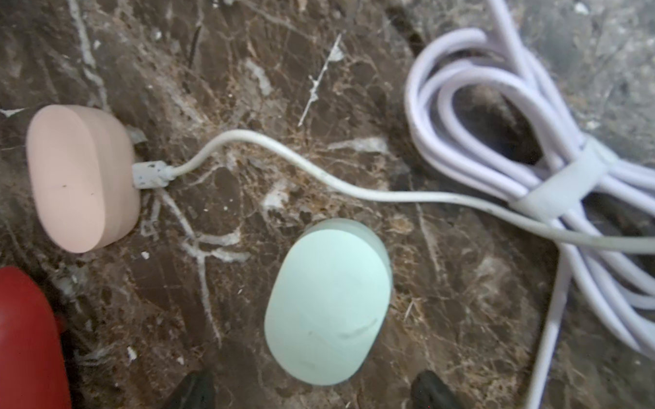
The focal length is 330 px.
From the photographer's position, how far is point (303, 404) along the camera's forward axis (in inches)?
6.14

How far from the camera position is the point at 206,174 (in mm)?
145

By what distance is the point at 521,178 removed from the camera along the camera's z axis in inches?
4.17

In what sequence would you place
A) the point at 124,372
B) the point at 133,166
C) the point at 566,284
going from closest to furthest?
the point at 566,284
the point at 133,166
the point at 124,372

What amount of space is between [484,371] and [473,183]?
7.4 centimetres

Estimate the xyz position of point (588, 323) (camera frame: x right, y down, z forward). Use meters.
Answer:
(0.094, 0.040, 0.123)

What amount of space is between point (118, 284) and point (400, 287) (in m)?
0.144

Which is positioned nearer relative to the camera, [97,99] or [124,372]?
[97,99]

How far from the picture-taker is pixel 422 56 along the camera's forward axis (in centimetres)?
9.9

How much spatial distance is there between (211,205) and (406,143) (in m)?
0.089

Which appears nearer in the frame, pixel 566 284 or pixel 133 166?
pixel 566 284

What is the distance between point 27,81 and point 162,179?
0.095m

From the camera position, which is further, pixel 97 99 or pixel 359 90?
pixel 97 99

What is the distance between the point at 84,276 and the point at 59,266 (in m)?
0.017

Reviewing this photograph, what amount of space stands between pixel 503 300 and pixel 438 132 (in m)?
0.066

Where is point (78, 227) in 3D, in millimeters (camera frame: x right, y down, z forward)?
(-107, 9, 134)

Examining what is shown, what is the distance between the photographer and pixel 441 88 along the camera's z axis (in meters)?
0.103

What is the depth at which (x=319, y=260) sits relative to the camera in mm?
115

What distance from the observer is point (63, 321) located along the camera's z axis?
0.591ft

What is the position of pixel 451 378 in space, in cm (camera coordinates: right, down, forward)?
(5.1, 6.8, 13.8)

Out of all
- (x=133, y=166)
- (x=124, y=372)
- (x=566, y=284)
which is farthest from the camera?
(x=124, y=372)

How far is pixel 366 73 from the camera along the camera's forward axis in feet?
0.403

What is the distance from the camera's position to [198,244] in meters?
0.152
